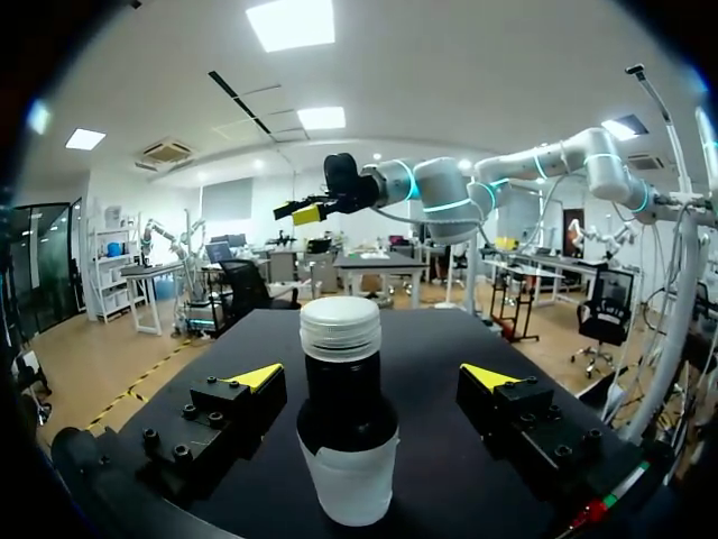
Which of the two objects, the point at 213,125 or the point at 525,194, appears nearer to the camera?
the point at 213,125

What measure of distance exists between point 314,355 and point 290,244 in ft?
13.315

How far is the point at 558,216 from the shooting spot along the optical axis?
4196 mm

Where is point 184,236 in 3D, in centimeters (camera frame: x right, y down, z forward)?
(-227.0, -51.1, 229.4)

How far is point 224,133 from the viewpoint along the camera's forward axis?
2292 millimetres

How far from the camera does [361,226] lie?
4.284 meters

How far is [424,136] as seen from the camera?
292.8cm

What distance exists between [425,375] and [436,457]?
0.179 m

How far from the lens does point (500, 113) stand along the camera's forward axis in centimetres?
195.2

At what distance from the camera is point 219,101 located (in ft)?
5.102

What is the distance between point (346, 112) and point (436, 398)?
114.64 inches

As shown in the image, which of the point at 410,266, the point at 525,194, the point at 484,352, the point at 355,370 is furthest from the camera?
the point at 525,194

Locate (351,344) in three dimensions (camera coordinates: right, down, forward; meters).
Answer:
(-0.006, 0.026, 0.091)

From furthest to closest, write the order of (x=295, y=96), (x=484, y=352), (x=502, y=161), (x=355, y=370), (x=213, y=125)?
(x=213, y=125), (x=295, y=96), (x=502, y=161), (x=484, y=352), (x=355, y=370)

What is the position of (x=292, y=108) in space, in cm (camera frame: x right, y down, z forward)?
(-82.6, -187.0, 205.2)

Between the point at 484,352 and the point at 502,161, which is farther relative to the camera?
the point at 502,161

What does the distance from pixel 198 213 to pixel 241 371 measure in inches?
227.09

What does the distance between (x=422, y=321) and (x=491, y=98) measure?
2509 millimetres

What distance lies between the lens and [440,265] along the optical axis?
15.029ft

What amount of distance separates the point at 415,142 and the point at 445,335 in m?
3.307

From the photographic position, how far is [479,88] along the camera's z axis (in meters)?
1.556

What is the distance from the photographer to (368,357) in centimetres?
9.5

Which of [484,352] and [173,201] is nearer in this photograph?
[484,352]
